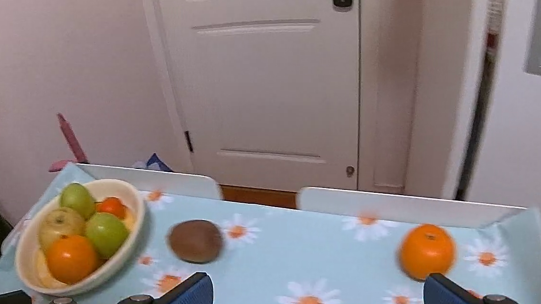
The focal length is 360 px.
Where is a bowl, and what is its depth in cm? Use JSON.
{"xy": [120, 264], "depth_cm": 35.5}
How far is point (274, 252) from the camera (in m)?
0.387
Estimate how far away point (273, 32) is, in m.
1.160
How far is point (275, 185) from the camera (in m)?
1.625
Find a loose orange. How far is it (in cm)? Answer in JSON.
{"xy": [427, 252], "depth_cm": 32.9}
